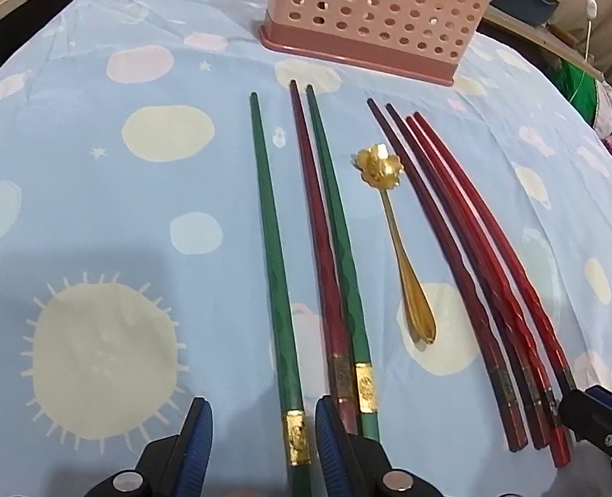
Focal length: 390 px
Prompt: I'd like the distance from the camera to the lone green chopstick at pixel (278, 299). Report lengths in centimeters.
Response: 15.7 centimeters

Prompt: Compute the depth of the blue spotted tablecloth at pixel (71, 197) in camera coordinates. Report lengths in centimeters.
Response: 16.6 centimeters

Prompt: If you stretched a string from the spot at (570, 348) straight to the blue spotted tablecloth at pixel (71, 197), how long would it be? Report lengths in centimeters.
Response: 27.8 centimeters

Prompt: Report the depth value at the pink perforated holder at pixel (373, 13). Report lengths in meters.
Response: 0.276 meters

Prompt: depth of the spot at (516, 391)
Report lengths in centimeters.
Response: 15.8 centimeters

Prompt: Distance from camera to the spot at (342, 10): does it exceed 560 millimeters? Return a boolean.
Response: false

